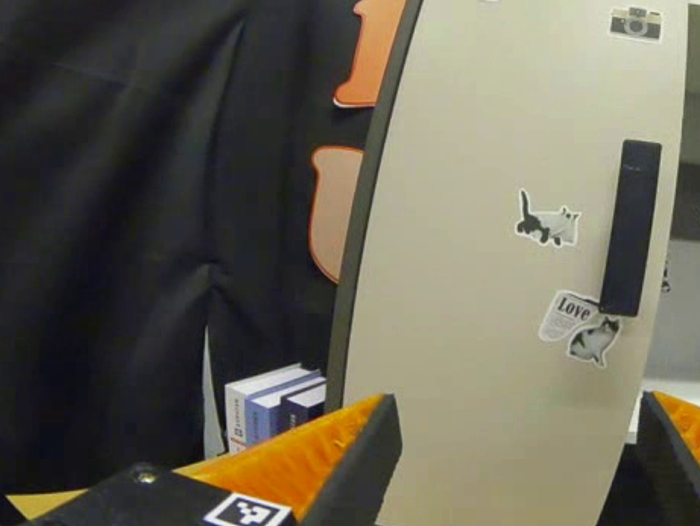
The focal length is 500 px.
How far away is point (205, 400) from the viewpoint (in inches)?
47.59

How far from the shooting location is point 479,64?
1.237ft

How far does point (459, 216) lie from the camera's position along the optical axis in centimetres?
39.3

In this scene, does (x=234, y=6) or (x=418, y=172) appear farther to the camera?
(x=234, y=6)

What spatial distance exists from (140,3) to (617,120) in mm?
982

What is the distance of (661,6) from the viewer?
29.9cm

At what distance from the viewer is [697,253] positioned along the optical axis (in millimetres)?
623

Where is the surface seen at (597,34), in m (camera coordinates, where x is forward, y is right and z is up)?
(0.329, 0.202, 0.220)

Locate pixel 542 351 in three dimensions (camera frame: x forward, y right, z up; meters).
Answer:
(0.371, 0.150, -0.087)

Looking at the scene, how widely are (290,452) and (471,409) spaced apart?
315 millimetres

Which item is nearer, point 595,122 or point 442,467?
point 595,122

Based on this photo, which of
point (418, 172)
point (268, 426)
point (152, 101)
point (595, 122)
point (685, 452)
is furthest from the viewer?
point (152, 101)

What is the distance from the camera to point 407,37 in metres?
0.404

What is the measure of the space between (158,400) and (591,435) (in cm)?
101.2

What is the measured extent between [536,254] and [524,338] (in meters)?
0.080

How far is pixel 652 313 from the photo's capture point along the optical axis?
33.1 centimetres

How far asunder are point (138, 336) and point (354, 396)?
78.2cm

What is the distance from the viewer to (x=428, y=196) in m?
0.403

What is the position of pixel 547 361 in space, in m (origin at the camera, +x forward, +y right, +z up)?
(0.370, 0.153, -0.097)

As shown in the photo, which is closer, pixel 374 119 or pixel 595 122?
pixel 595 122

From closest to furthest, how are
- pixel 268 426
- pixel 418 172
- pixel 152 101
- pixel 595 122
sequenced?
pixel 595 122 < pixel 418 172 < pixel 268 426 < pixel 152 101

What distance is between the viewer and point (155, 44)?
3.030ft

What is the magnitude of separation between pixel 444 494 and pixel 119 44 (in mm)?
1008
